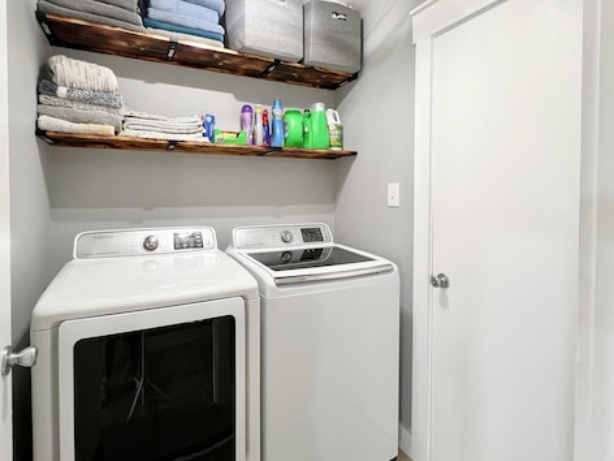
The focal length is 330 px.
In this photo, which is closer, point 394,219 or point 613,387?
point 613,387

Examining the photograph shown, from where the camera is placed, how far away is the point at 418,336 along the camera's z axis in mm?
1680

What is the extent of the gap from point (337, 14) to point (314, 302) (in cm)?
157

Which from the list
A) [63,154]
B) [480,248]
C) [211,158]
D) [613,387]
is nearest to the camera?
[613,387]

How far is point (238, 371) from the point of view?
1.26 meters

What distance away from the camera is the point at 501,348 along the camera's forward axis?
1322 millimetres

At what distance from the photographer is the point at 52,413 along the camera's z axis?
1.03 m

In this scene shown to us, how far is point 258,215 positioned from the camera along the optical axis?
2135mm

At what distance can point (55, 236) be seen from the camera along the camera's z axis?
1.67 meters

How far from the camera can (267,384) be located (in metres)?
1.33

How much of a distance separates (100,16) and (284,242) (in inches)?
57.4

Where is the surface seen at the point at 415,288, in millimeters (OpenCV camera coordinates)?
(540, 278, 1667)

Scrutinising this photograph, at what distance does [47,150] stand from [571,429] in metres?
2.41

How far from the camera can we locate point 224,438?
1.31 meters

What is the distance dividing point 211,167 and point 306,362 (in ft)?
4.11

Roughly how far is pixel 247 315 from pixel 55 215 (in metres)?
1.21

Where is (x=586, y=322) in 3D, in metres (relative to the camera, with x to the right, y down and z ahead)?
(0.36, 0.12, 0.44)

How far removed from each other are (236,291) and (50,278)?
1.11m

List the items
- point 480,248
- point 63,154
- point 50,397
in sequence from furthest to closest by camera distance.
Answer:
point 63,154 → point 480,248 → point 50,397

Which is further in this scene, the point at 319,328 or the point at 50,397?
the point at 319,328

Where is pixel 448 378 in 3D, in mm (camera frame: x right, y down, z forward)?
(638, 659, 1559)

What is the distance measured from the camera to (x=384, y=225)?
6.14ft

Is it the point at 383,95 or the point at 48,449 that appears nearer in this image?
the point at 48,449
